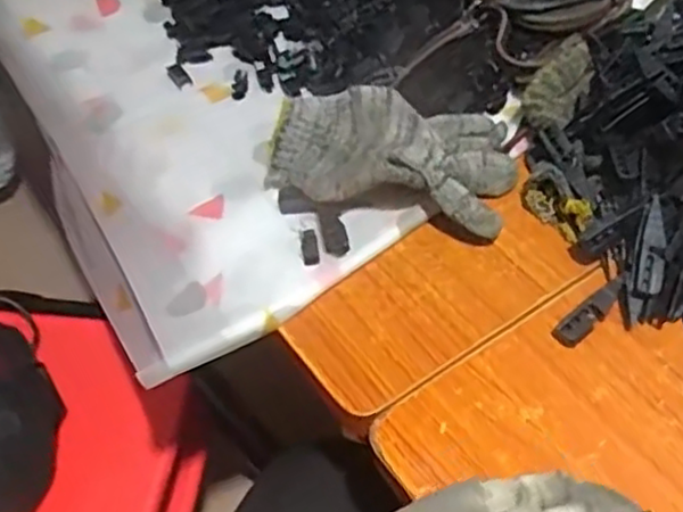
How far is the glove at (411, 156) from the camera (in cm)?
56.5
